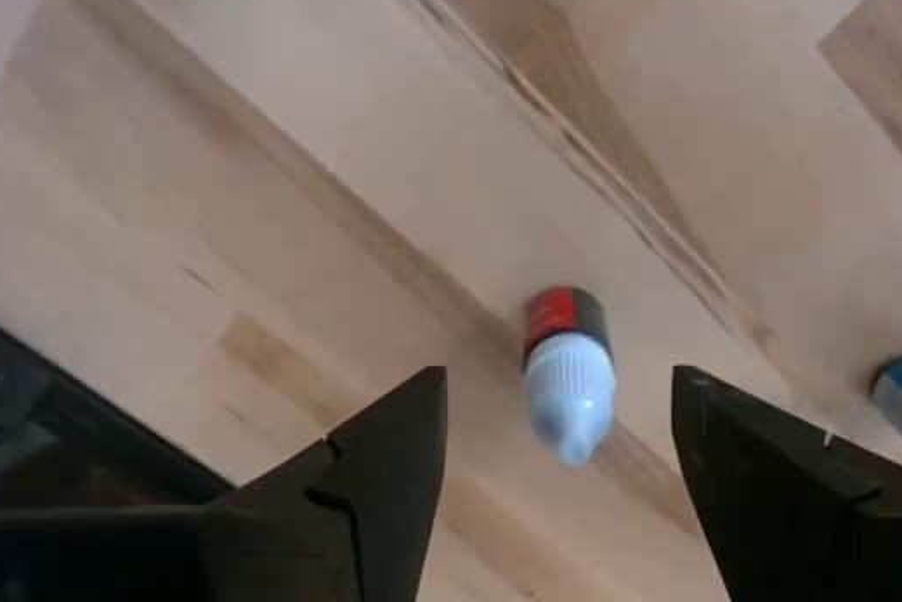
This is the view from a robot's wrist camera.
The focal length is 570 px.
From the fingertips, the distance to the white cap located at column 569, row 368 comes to 1 cm.
